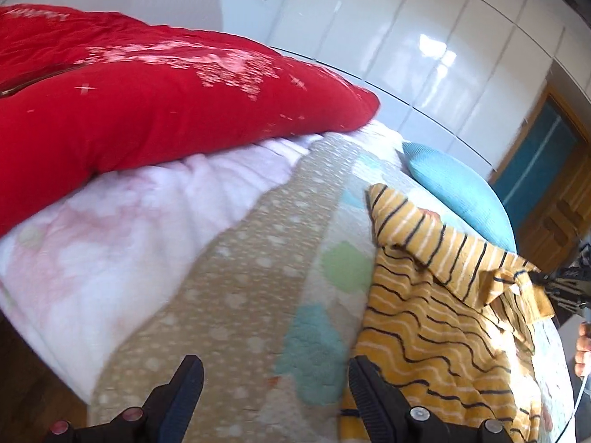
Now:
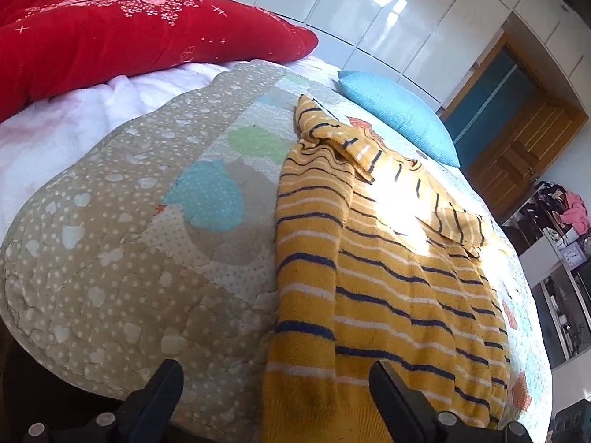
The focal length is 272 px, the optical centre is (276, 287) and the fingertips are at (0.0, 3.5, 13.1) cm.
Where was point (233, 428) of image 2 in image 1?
out of view
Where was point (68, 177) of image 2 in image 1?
[166, 325]
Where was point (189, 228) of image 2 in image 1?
[301, 403]
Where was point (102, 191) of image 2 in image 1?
[210, 354]
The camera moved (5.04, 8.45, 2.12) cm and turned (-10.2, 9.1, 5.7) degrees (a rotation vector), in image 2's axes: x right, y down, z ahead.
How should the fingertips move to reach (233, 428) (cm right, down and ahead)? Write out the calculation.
In image 1: out of view, so can't triangulate
Estimated depth ≈ 16.0 cm
Right of the camera ≈ -2.8 cm
Down from the camera ≈ 9.3 cm
From the fingertips = (right, down, depth) - fingertips = (-2.8, 9.3, 16.0) - (0.0, 3.5, 13.1) = (-2.8, 5.8, 2.9) cm
Between the fingers? no
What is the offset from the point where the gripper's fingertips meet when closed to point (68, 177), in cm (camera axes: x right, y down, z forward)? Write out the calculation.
In image 1: (166, 325)
Lens distortion: too large to triangulate
Estimated depth ≈ 14.2 cm
Right of the camera ≈ -15.1 cm
Down from the camera ≈ -8.0 cm
From the fingertips = (right, down, depth) - fingertips = (-15.1, -8.0, 14.2) - (0.0, 3.5, 13.1) = (-15.1, -11.5, 1.1) cm
Between the fingers? no
